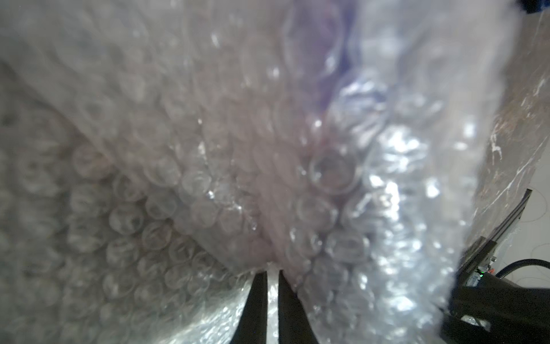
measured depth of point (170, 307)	3.1in
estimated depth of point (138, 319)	2.9in
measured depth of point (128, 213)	2.4in
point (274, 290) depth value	3.9in
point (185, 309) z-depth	3.2in
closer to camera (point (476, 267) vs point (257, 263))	point (257, 263)
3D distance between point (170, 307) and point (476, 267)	19.7in
